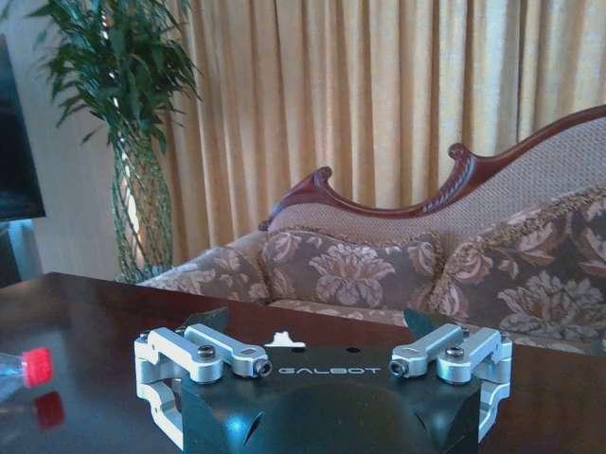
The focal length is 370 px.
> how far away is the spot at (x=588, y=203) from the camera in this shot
approximately 107 cm
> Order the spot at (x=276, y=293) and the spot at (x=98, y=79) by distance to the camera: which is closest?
the spot at (x=276, y=293)
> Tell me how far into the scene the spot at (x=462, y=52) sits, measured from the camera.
approximately 178 cm
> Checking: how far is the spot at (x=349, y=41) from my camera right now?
approximately 201 cm
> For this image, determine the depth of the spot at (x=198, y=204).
approximately 269 cm
